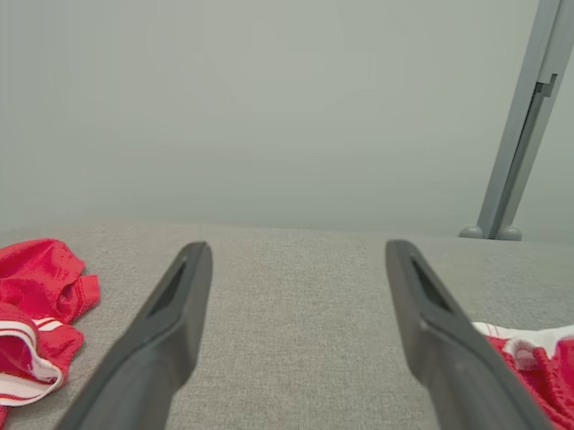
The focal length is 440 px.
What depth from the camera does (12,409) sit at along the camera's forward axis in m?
0.247

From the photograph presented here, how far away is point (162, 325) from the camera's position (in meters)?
0.079

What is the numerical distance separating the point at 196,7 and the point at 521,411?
0.663 m

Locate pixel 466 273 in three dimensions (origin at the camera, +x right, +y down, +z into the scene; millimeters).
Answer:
(160, 53, 383)

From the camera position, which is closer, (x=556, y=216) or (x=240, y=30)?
(x=240, y=30)

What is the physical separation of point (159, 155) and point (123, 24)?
0.651 feet

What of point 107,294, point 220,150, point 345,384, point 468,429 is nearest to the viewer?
point 468,429

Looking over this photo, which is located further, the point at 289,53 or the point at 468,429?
the point at 289,53

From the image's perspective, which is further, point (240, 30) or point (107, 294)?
point (240, 30)

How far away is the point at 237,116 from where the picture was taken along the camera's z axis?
687mm

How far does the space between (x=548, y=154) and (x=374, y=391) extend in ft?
1.988

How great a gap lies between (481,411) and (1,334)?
0.248 meters

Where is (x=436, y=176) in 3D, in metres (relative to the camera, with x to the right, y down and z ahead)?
(0.247, -0.063, 0.713)

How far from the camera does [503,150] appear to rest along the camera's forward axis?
2.258 feet

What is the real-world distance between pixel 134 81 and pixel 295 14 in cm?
25.9

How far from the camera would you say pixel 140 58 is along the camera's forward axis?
656mm

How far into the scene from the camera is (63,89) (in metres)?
0.681

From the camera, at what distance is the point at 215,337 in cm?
29.9

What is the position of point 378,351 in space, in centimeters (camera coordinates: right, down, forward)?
(6.1, 9.2, 28.8)

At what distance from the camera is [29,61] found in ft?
2.178

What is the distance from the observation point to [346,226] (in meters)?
0.762

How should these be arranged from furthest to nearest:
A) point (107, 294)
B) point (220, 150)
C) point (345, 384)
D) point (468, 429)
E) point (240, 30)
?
point (220, 150), point (240, 30), point (107, 294), point (345, 384), point (468, 429)

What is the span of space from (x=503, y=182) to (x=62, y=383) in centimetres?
68.8
